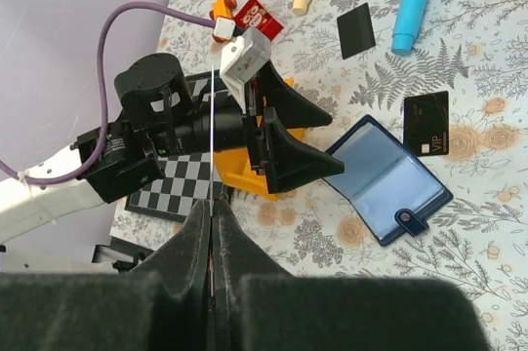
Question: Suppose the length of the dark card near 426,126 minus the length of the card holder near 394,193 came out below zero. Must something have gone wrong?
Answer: no

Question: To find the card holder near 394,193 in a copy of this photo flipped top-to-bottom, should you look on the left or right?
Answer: right

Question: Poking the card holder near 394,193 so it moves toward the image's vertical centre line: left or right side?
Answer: right

